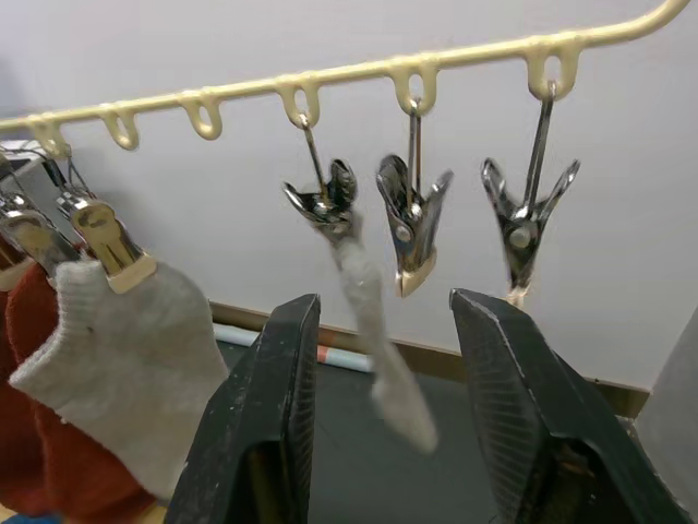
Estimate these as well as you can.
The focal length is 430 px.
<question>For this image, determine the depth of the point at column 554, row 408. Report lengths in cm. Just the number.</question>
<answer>6.2</answer>
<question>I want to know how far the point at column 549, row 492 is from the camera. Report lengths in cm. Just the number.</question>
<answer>6.5</answer>
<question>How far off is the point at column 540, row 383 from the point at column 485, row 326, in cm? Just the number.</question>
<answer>1.9</answer>
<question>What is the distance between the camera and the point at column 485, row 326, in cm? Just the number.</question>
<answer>8.4</answer>
